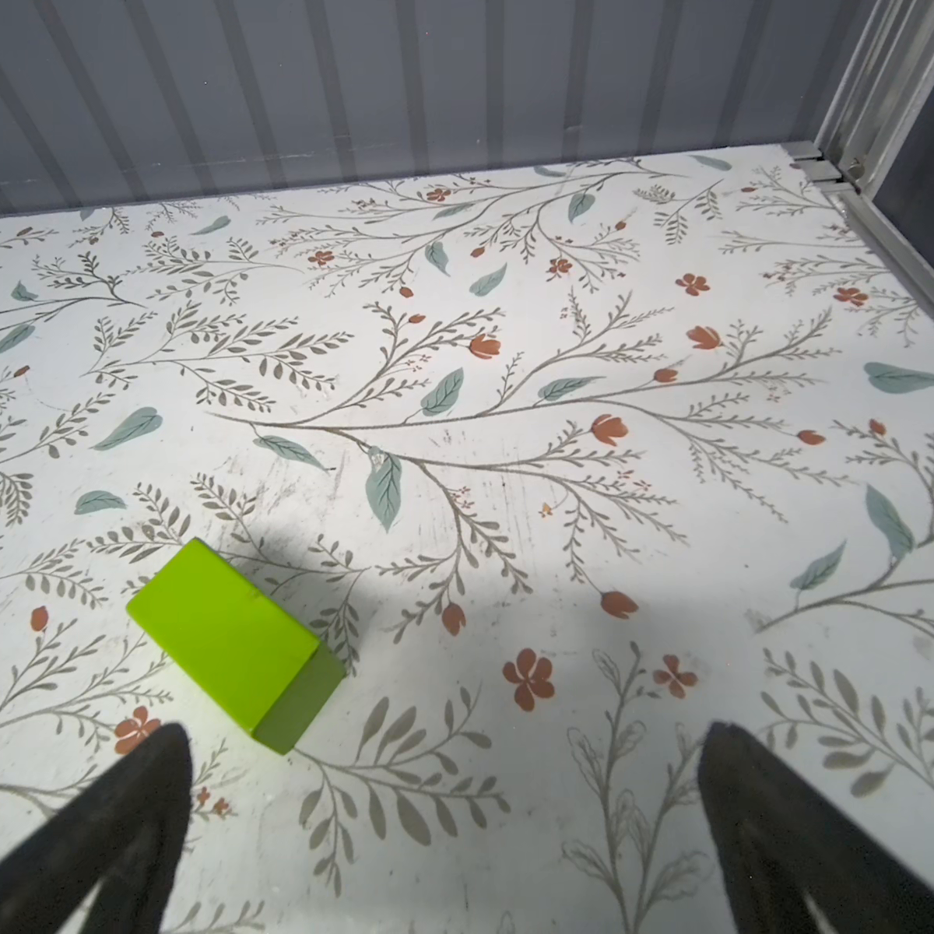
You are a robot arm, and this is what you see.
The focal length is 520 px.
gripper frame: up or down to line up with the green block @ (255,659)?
Down

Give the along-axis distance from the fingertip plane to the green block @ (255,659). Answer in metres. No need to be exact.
0.05 metres

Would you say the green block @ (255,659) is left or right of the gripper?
Left

